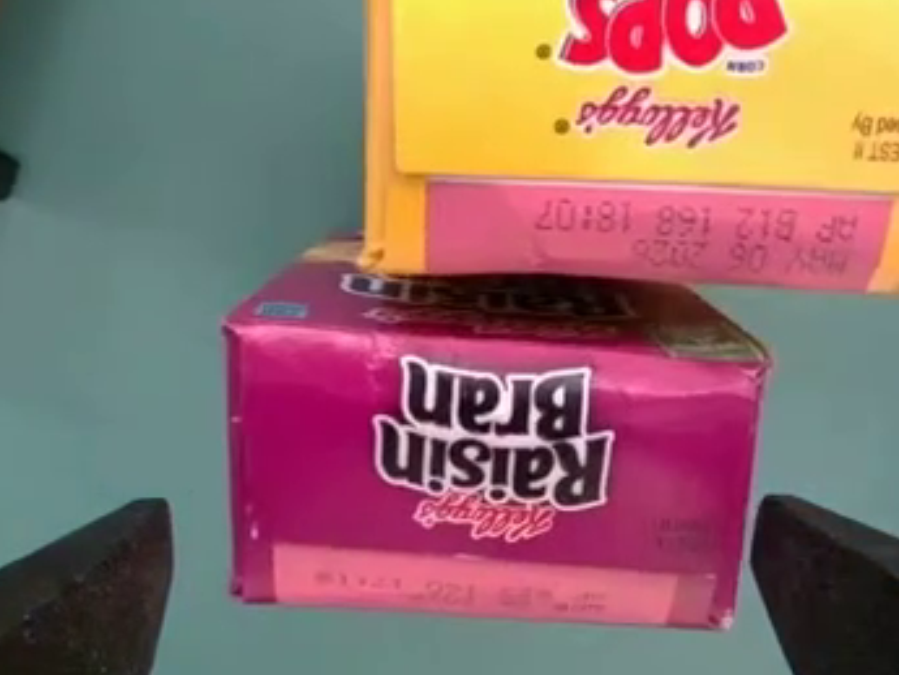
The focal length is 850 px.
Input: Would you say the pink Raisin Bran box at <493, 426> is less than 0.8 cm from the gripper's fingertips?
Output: no
